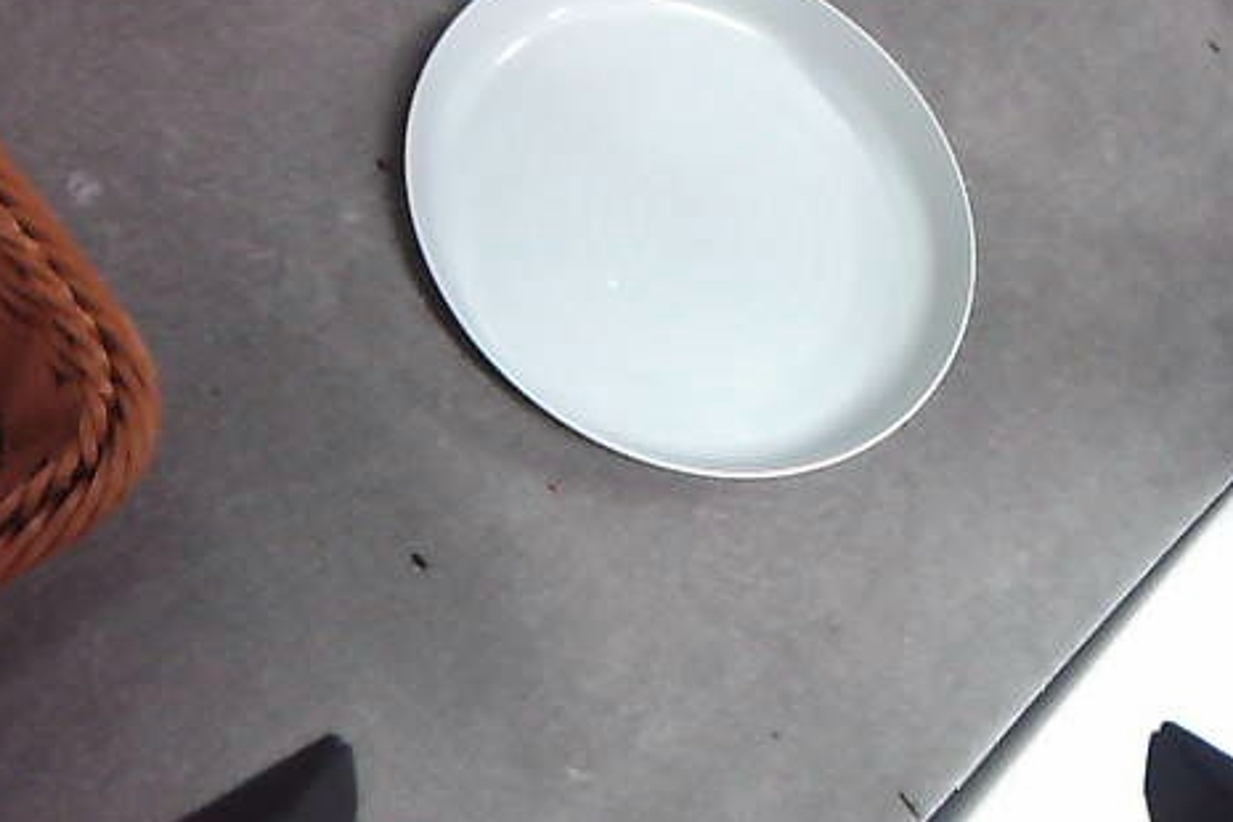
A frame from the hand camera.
breadth of the plate at (x=688, y=210) (metres) = 0.189
